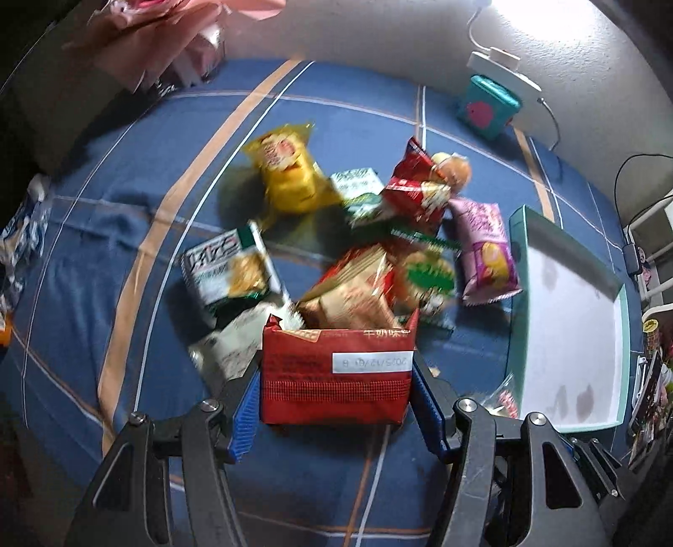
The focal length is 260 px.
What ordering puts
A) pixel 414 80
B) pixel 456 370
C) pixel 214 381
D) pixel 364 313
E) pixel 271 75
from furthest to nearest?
pixel 414 80 → pixel 271 75 → pixel 456 370 → pixel 214 381 → pixel 364 313

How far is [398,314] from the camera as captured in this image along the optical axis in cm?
18.4

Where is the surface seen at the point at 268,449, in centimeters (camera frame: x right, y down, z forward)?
(-4.8, 11.6, 15.6)

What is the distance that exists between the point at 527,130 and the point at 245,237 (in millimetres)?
547

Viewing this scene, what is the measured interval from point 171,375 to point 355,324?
0.15 m

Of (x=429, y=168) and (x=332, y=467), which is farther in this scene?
(x=429, y=168)

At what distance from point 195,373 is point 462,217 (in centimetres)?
25.9

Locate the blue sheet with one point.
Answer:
[105, 261]

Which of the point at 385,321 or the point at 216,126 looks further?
the point at 216,126

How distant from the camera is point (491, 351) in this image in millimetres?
196

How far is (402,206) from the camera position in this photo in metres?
0.19

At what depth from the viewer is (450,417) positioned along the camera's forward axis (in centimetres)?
6.9

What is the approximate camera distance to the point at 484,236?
19.4cm

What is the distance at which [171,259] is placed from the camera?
0.19 meters

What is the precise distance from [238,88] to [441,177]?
32.7 cm

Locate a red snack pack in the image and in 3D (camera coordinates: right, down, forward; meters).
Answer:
[337, 378], at (0.001, 0.034, 0.094)

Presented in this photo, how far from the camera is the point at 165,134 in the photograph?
0.24m

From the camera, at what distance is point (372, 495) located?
0.15m

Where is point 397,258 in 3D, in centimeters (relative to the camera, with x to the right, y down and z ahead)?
(4.7, -2.3, 18.9)
